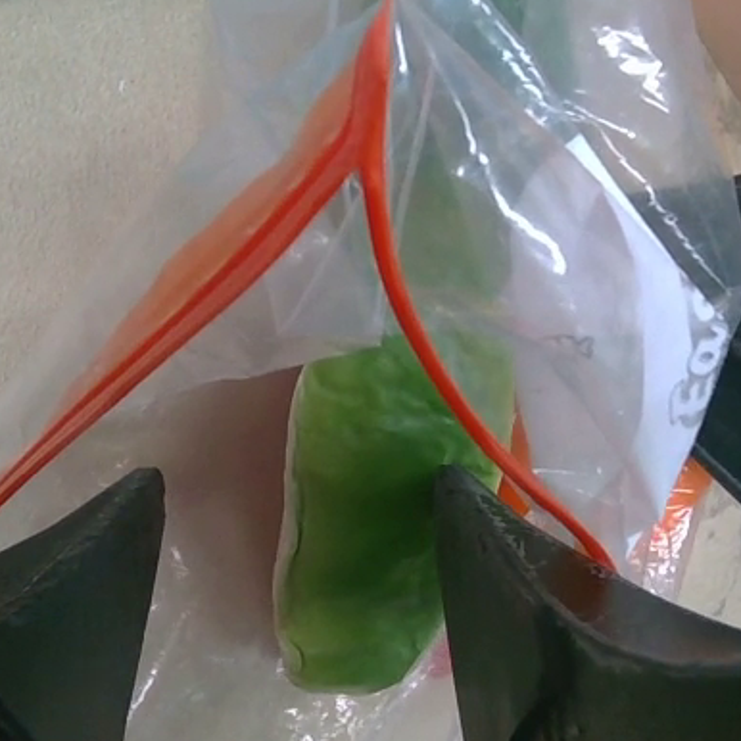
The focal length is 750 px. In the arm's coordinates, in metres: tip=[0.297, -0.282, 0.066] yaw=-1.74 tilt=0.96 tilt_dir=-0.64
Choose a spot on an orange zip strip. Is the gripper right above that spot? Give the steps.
Orange zip strip: at (258, 244)
Where the gripper would land: (296, 483)
Gap right in the picture ≈ -0.024 m
Gap up in the picture ≈ 0.043 m
Picture right, in the arm's axes = (cos(yaw), sin(yaw)) = (cos(-1.74), sin(-1.74)) = (-0.168, -0.986)
Picture up, in the arm's axes = (-sin(yaw), cos(yaw)) = (0.986, -0.168)
Move = gap right × picture right + gap up × picture up = -0.024 × (-0.168, -0.986) + 0.043 × (0.986, -0.168) = (0.046, 0.016) m
New position = tip + move = (0.297, -0.282) + (0.046, 0.016) = (0.343, -0.266) m
Distance to move = √(0.046² + 0.016²) = 0.049 m
Lined up (within 0.02 m)? 0.049 ≥ 0.02, so no
